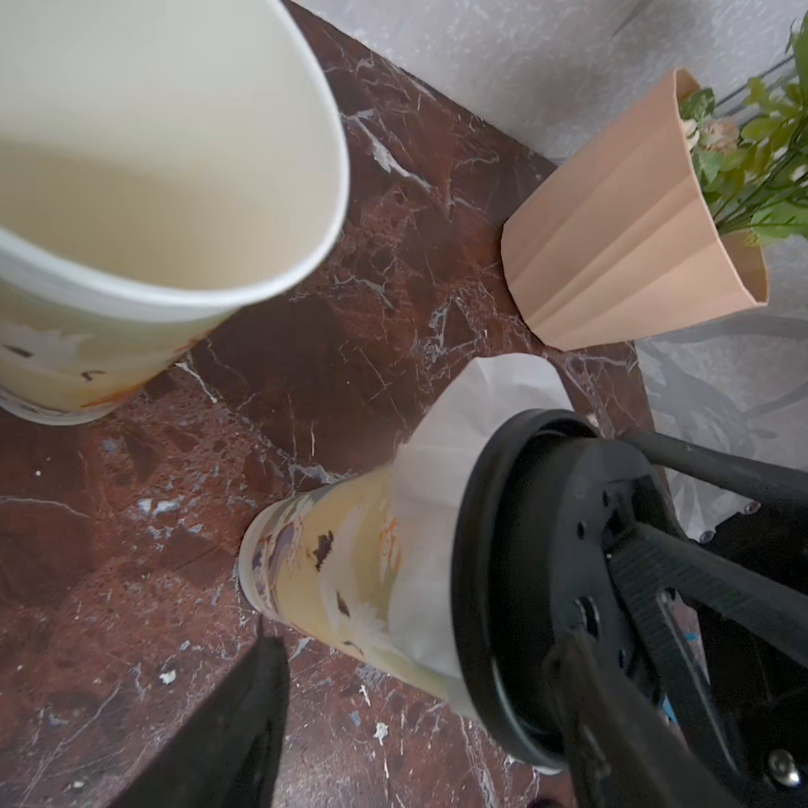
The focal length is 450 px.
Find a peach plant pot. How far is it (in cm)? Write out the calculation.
Pixel: (620, 262)
Endpoints: (504, 269), (702, 194)
Size in the image = √((702 − 504)² + (269 − 194)²) = 212 px
Actual size ≈ 17.6 cm
Depth = focal length × actual size ÷ size in the image = 450 × 17.6 ÷ 212 = 37.4 cm
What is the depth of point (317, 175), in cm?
11.6
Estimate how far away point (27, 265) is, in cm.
6.6
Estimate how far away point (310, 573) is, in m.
0.167
